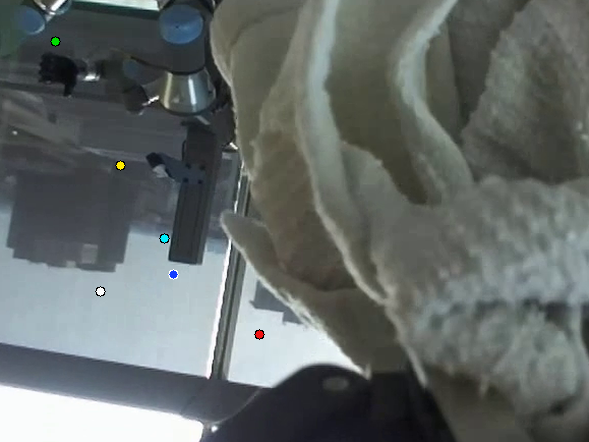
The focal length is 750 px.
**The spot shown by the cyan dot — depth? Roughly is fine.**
approximately 3.6 metres

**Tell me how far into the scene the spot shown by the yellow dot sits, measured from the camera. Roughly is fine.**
approximately 3.7 metres

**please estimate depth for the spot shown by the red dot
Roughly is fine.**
approximately 3.5 metres

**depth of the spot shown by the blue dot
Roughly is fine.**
approximately 3.6 metres

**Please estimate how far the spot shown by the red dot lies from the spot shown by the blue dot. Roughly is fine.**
approximately 0.5 metres

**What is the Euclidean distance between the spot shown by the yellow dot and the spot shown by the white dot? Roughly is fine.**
approximately 0.6 metres

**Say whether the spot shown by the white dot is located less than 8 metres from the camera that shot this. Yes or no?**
yes

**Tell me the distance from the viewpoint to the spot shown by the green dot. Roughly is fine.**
approximately 3.9 metres

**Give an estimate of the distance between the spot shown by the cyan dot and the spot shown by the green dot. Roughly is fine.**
approximately 1.2 metres

